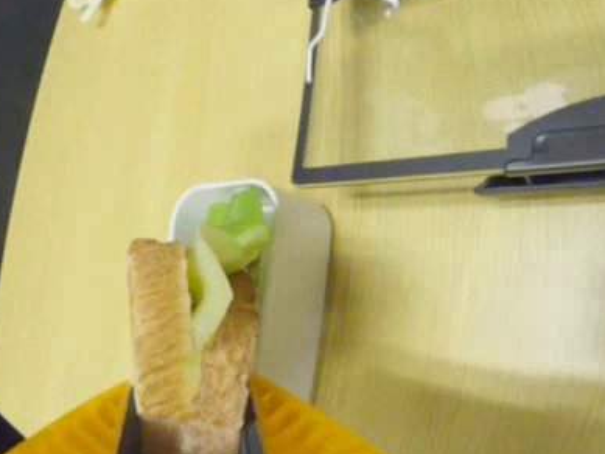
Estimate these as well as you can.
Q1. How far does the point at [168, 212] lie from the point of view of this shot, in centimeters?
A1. 33 cm

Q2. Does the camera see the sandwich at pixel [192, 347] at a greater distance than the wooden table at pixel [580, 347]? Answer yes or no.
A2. No

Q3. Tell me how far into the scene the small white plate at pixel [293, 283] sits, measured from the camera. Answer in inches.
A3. 8 in

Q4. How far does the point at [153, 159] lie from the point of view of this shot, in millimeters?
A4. 354 mm

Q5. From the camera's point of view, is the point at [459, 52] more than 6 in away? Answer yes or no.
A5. Yes

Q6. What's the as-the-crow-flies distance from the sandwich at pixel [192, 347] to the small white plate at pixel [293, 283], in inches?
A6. 3 in

